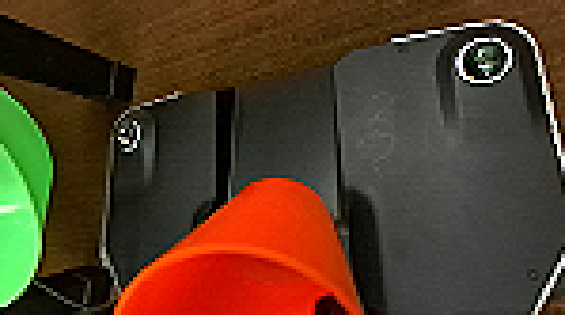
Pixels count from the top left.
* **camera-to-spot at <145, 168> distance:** 590 mm
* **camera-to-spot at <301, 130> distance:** 515 mm
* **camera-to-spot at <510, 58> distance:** 365 mm
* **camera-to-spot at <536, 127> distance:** 350 mm
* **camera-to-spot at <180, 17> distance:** 773 mm
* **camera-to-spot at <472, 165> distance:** 371 mm
